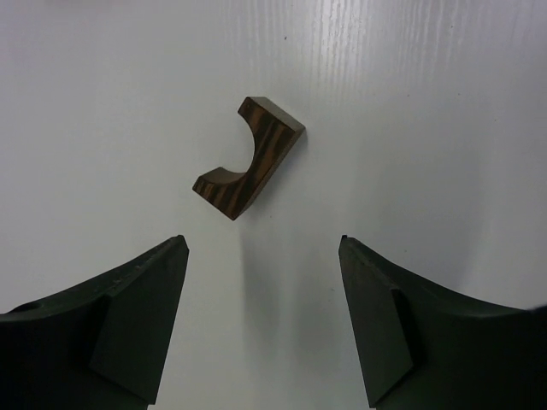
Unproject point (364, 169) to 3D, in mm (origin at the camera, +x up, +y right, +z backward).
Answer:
(20, 48, -183)

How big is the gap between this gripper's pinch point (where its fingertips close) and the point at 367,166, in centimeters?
7.6

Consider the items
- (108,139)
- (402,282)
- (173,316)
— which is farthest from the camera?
(108,139)

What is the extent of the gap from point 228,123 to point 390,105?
9.0cm

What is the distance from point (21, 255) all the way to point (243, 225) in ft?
0.674

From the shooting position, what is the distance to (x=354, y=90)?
0.172m

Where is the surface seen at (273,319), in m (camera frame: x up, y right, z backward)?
(-0.078, -0.002, -0.228)

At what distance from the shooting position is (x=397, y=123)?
171 mm

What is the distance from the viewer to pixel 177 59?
193mm

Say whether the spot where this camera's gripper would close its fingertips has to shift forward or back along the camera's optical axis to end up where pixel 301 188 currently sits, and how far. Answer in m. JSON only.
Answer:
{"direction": "forward", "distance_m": 0.046}

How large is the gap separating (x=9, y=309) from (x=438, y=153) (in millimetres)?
374

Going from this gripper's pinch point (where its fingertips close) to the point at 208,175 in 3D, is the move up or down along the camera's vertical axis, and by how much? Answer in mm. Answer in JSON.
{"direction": "up", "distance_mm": 35}

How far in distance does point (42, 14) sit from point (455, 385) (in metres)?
0.278

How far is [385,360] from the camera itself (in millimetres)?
94

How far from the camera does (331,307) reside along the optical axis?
213 millimetres

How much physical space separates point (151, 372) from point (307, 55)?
159 mm

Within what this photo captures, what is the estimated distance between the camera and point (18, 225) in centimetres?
26.8

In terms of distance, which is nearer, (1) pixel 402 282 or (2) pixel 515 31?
(1) pixel 402 282

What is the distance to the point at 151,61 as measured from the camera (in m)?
0.197

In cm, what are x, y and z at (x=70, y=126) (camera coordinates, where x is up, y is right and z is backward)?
(5.4, -14.1, -22.6)

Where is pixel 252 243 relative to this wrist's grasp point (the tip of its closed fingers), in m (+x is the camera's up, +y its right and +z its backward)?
(-0.006, -0.009, -0.066)

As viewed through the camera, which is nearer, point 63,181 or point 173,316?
point 173,316

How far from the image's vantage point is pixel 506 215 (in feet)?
0.558

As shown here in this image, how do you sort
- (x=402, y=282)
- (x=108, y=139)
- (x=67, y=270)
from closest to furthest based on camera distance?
(x=402, y=282), (x=108, y=139), (x=67, y=270)

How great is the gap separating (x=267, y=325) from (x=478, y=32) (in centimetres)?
20.6

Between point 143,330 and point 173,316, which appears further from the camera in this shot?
point 173,316

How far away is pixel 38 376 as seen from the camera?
0.061 metres
